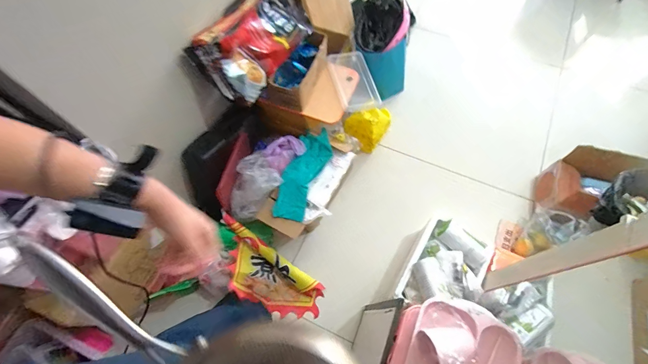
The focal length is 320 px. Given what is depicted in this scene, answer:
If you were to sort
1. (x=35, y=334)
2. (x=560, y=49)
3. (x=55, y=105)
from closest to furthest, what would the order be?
(x=55, y=105), (x=35, y=334), (x=560, y=49)

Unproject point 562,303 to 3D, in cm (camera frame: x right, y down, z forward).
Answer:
(88.4, 45.2, 117.1)

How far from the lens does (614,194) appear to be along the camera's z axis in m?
0.58

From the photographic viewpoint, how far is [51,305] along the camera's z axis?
818 mm

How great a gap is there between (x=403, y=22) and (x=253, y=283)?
112.4 cm

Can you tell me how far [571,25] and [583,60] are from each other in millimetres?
240

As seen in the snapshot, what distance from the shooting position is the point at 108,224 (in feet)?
1.13

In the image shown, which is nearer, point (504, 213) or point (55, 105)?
point (55, 105)

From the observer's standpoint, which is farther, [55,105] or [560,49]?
[560,49]

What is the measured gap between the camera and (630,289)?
1070 millimetres

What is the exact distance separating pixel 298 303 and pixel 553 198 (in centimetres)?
100.5

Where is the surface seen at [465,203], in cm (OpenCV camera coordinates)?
(58.9, 9.0, 131.1)

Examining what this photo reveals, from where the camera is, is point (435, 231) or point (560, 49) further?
point (560, 49)

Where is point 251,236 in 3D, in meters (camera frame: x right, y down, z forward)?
(-0.261, 0.196, 1.141)

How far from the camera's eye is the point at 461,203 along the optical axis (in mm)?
1320

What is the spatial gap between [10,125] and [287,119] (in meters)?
0.89

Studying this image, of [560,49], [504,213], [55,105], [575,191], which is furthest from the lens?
[560,49]

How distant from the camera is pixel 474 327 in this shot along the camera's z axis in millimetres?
630

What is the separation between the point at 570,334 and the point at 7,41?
1.72 m

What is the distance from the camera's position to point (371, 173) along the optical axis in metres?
1.41

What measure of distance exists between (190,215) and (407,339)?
0.50 metres

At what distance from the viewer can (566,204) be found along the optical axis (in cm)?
110.9

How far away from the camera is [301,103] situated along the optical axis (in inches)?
44.40
